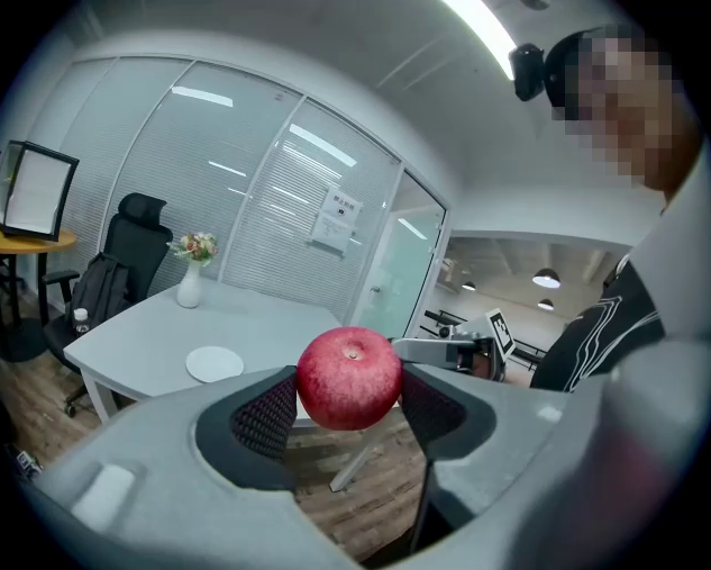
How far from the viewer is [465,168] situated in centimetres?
209.3

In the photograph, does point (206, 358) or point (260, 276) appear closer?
point (206, 358)

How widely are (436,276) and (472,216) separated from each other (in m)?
0.95

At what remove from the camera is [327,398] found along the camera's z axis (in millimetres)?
75

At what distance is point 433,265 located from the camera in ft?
6.83

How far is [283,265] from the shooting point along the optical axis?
4.010 ft

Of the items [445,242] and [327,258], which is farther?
[445,242]

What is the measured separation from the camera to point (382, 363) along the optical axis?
8.8 centimetres

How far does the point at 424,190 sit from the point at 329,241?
4.693 feet

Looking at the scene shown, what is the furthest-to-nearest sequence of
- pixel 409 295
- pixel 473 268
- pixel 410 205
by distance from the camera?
pixel 473 268 → pixel 409 295 → pixel 410 205

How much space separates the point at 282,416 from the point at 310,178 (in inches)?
57.70

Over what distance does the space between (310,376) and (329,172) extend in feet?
5.00

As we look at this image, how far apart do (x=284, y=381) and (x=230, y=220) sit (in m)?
1.31

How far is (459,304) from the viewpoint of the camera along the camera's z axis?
5357 millimetres

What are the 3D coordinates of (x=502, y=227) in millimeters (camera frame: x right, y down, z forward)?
(1680, -653, 1522)

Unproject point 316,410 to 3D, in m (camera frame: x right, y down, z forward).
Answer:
(-0.021, 0.067, 0.076)

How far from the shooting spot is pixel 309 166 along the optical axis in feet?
3.77

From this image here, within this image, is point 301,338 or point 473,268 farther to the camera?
point 473,268

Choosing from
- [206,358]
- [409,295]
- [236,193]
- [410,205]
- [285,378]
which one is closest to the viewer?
[285,378]

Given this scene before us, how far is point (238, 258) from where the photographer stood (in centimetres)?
105.4

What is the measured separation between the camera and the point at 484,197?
1.79 m

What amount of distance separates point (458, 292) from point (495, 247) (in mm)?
2151

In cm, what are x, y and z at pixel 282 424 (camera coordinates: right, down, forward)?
(-3.7, 7.0, 6.7)
